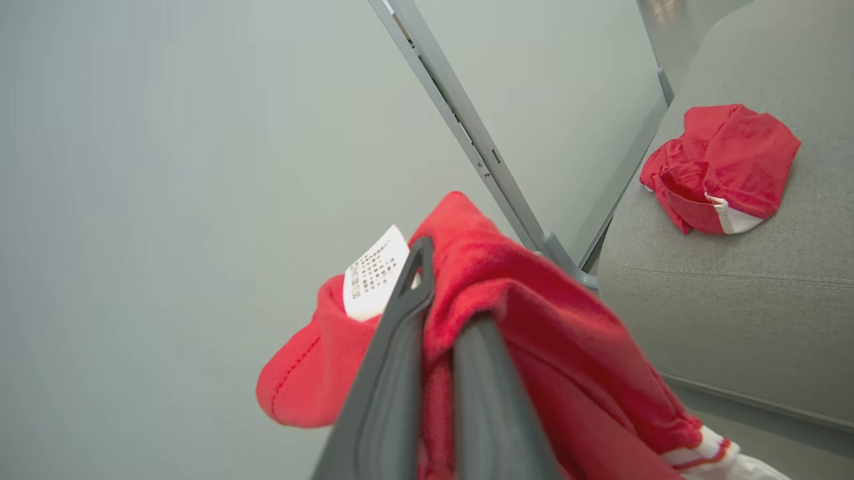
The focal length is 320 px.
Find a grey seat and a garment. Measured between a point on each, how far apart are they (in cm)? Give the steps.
Grey seat: at (730, 302), depth ≈ 38.8 cm
Garment: at (716, 172), depth ≈ 40.7 cm
Difference in the image plane ≈ 16.9 cm
Depth difference = 40.7 − 38.8 = 1.9 cm
Distance = √(difference in the image plane² + depth difference²) = √(16.9² + 1.9²) = 17.0 cm
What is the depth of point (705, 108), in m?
0.485
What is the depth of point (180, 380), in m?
0.423
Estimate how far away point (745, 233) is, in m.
0.390
